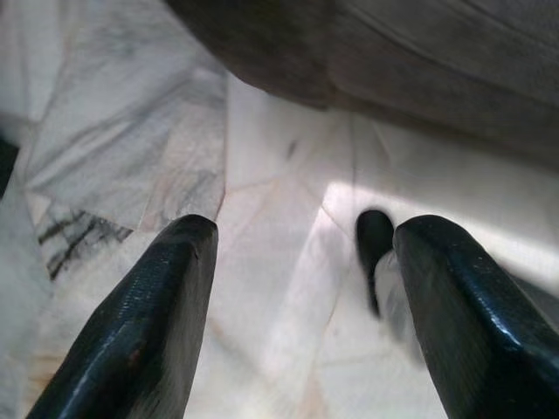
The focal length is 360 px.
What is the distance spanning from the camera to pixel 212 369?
660mm

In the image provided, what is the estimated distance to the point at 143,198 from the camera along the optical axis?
699mm

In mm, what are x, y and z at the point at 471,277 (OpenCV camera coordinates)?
(35, 13, 67)

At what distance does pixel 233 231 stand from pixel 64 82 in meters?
0.527

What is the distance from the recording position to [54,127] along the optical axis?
2.524 feet

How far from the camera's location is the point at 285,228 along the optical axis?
25.74 inches

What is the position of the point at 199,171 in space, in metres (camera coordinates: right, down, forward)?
(-0.162, -0.071, 0.685)

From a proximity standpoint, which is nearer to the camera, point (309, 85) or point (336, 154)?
point (309, 85)

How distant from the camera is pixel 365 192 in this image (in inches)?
25.05

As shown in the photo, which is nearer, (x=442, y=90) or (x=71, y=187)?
(x=442, y=90)

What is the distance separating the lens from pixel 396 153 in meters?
0.633

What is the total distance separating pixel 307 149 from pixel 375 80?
1.133ft

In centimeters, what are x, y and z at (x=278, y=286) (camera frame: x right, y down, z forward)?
(-1.0, 14.3, 64.9)

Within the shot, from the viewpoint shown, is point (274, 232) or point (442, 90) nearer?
point (442, 90)

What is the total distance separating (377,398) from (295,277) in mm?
250

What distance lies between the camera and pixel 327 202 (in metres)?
0.645

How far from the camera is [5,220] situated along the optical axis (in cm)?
75.4

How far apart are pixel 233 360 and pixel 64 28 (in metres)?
0.824

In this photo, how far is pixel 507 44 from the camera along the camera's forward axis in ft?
0.762

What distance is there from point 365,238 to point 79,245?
0.567 meters

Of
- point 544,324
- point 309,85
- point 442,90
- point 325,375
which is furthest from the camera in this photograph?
point 325,375

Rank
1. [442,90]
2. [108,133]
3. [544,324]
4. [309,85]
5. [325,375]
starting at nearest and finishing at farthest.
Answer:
[544,324] < [442,90] < [309,85] < [325,375] < [108,133]

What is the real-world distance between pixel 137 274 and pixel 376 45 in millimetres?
262
